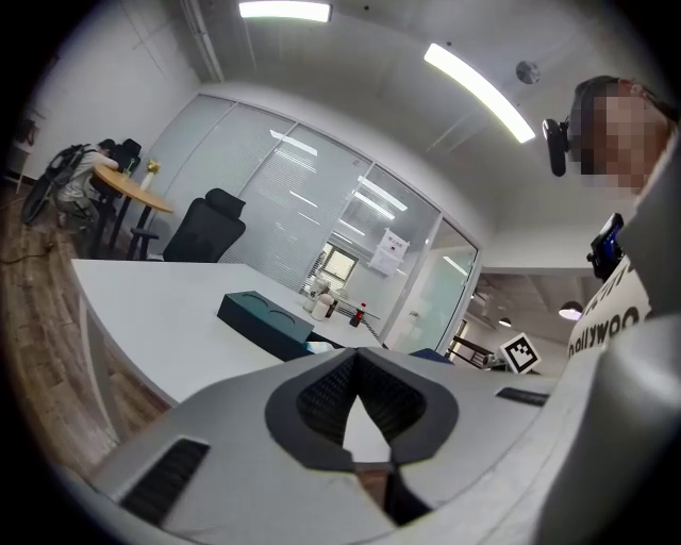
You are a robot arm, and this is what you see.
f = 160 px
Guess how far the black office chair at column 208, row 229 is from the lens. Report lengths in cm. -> About 98 cm.
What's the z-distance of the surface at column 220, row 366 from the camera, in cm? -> About 22 cm.
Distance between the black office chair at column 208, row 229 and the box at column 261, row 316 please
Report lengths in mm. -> About 1140 mm.
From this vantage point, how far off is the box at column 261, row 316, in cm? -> About 36 cm.
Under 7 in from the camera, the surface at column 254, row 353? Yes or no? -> No.
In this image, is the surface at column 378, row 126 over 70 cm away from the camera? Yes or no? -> Yes.
